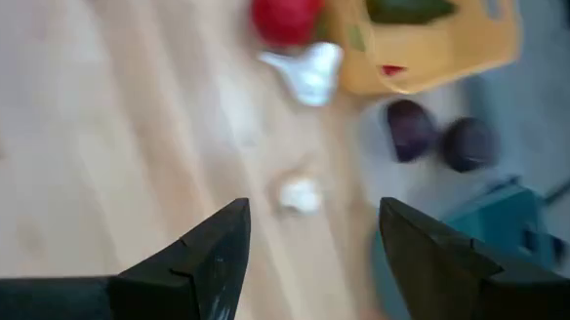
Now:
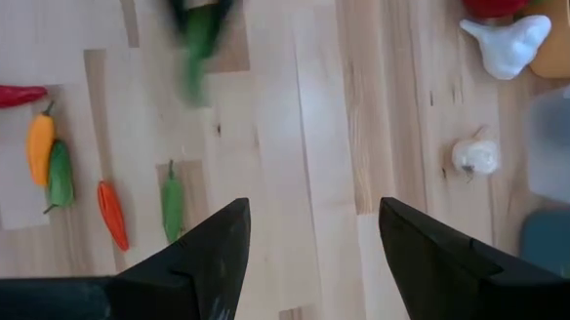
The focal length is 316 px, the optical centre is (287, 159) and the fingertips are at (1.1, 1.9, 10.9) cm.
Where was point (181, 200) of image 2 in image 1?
out of view
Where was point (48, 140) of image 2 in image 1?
out of view
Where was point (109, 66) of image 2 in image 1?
out of view
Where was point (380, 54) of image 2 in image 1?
[173, 104]
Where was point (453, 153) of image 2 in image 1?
[280, 193]
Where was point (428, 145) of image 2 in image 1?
[253, 189]
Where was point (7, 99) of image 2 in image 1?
out of view
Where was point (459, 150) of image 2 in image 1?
[284, 190]
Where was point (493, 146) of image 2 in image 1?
[315, 180]
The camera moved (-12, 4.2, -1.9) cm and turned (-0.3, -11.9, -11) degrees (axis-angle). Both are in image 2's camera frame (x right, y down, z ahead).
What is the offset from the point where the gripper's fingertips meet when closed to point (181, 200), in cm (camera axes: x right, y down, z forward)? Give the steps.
Same point in image 1: out of view, so can't triangulate
Depth ≈ 27.3 cm
Right of the camera = (x - centre x) × depth / focal length = (181 - 287) × 27.3 / 316 = -9.2 cm
Down from the camera = (y - centre y) × depth / focal length = (200 - 159) × 27.3 / 316 = 3.5 cm
From the fingertips = (right, down, depth) - fingertips = (-9.2, 3.5, 27.3) - (1.1, 1.9, 10.9) = (-10.3, 1.6, 16.4) cm
Would closing now pinch that exact spot? no
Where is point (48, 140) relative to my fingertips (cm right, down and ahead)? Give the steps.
Same point in image 1: out of view, so can't triangulate
Depth ≈ 24.1 cm
Right of the camera ≈ -18.5 cm
Down from the camera ≈ -1.5 cm
From the fingertips = (right, down, depth) - fingertips = (-18.5, -1.5, 24.1) - (1.1, 1.9, 10.9) = (-19.6, -3.4, 13.2) cm
Would closing now pinch that exact spot? no
